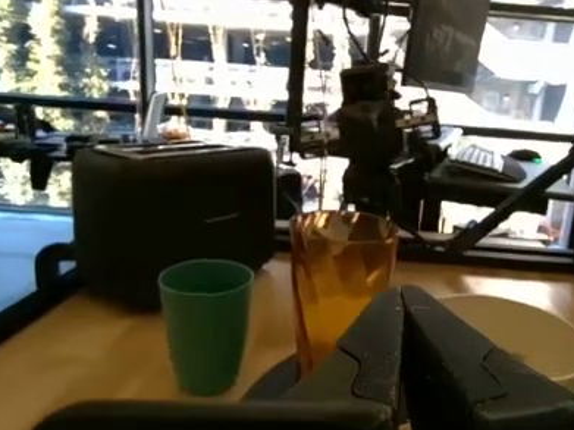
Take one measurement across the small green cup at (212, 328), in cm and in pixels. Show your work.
Physical size ≈ 6.5 cm
Edge pixels: (166, 328), (247, 328)
Apparent size = 247 − 166 = 81 px
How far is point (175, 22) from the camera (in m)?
3.238
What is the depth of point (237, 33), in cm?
325.2
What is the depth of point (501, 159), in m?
1.388
